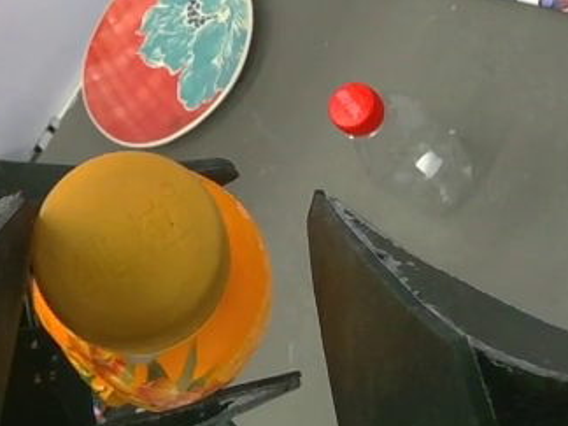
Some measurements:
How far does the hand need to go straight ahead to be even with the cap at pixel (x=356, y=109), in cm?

17.6 cm ahead.

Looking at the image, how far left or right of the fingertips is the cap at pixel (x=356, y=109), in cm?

Roughly 10.1 cm right for the cap at pixel (x=356, y=109).

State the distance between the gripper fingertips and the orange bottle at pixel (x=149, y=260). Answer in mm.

Looks like 17 mm.

